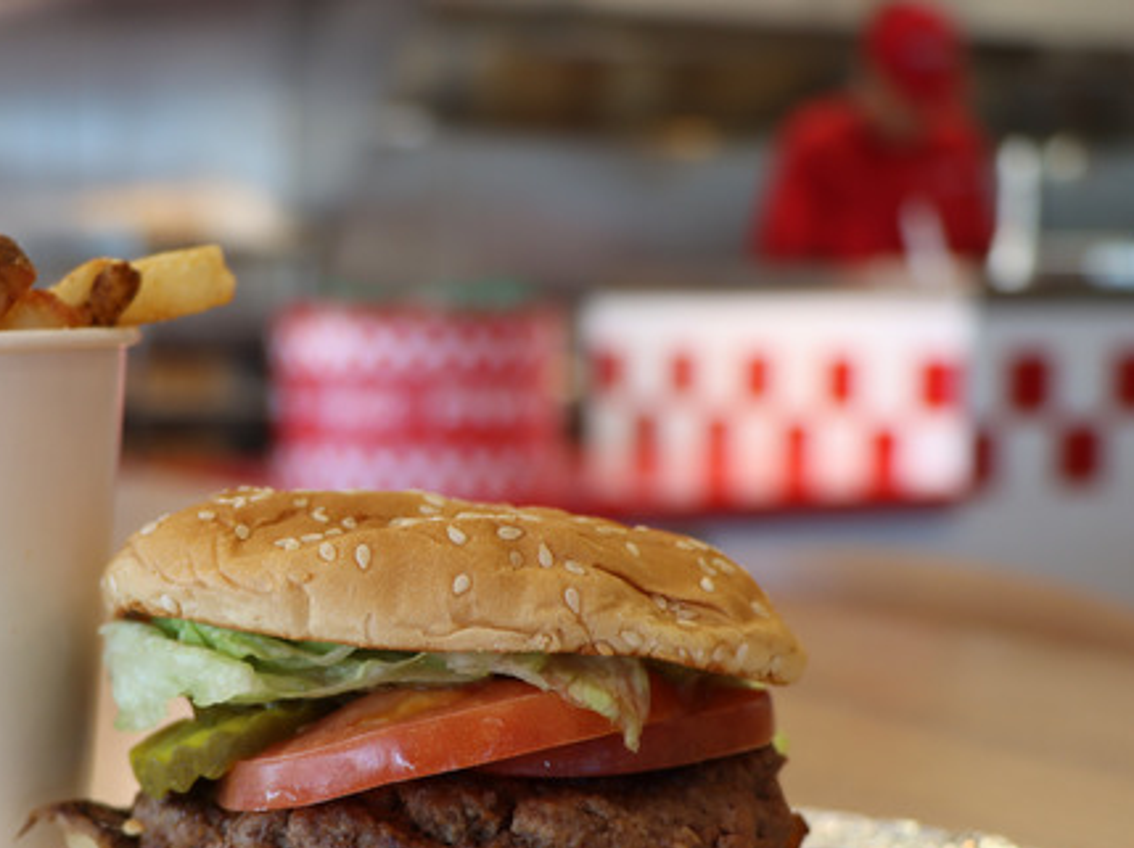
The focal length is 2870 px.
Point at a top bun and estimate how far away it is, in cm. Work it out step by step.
Position in the image: (453, 579)
Edge pixels: (120, 553), (786, 627)
Apparent size = √((786 - 120)² + (627 - 553)²) = 670 px
True size ≈ 10.9 cm
Depth = focal length × true size / apparent size = 2870 × 10.9 / 670 = 46.7 cm
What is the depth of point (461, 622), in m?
0.458
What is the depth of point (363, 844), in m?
0.470
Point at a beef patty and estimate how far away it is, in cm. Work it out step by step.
Position in the image: (492, 833)
Edge pixels: (144, 844), (804, 822)
Apparent size = √((804 - 144)² + (844 - 822)²) = 660 px
True size ≈ 11.0 cm
Depth = focal length × true size / apparent size = 2870 × 11.0 / 660 = 47.8 cm
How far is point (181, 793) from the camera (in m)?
0.492
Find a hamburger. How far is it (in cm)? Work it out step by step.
Position in the image: (434, 775)
Edge pixels: (43, 812), (783, 796)
Apparent size = √((783 - 43)² + (812 - 796)²) = 740 px
True size ≈ 12.2 cm
Depth = focal length × true size / apparent size = 2870 × 12.2 / 740 = 47.3 cm
